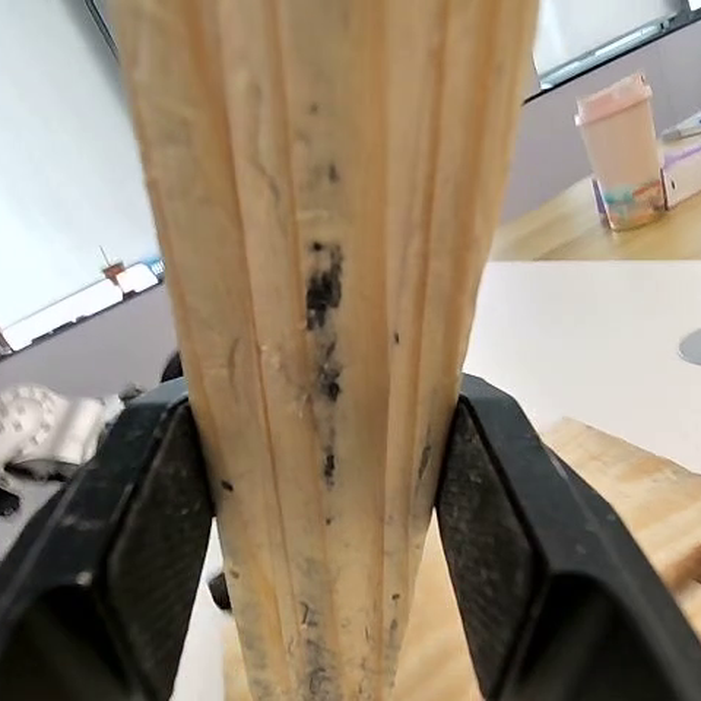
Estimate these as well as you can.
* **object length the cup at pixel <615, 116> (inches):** 7
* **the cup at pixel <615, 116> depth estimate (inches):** 21
